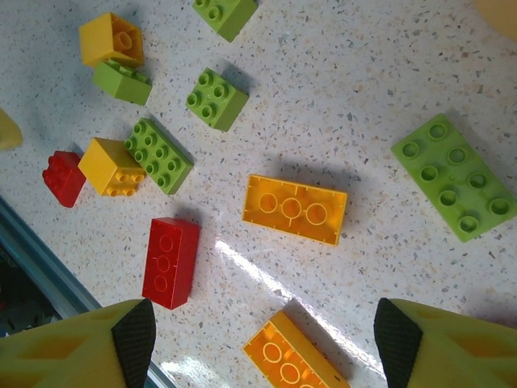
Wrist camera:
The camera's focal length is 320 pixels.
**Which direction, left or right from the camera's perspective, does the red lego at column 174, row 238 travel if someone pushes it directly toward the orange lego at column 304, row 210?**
right

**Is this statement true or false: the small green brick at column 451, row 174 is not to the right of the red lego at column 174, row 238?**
false

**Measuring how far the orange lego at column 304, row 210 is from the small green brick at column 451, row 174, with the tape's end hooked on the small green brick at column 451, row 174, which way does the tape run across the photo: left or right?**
left

